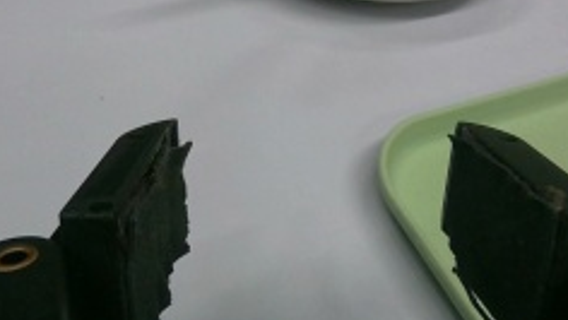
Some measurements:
point x=157, y=61 z-depth:
260 millimetres
point x=287, y=256 depth from viewpoint:
187 millimetres
point x=253, y=309 z-depth:
173 millimetres
range to point x=383, y=256:
189 millimetres
point x=504, y=20 to point x=287, y=256 straight line:
200 millimetres
point x=167, y=186 depth from viewpoint:
93 millimetres
point x=504, y=20 camera range:
297 millimetres
estimated 3D distance, point x=157, y=61 to point x=355, y=294:
153 millimetres
